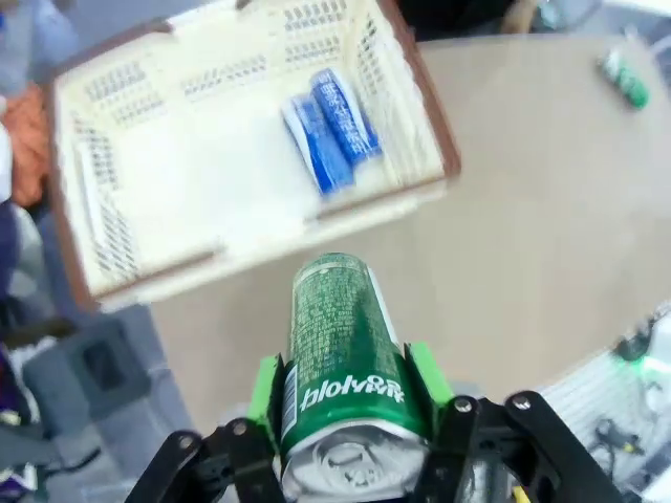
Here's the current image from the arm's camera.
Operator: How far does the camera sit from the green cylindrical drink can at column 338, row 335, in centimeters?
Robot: Approximately 14.1 centimeters
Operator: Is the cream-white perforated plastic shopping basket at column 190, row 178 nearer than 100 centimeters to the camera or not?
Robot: Yes
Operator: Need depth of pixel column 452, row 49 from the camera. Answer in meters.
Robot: Approximately 0.556 meters
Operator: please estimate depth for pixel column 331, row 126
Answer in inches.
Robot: Approximately 19.1 inches
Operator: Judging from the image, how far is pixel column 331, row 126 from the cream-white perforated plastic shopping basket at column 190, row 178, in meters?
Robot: Approximately 0.213 meters
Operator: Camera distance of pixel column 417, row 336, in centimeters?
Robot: Approximately 53.8 centimeters
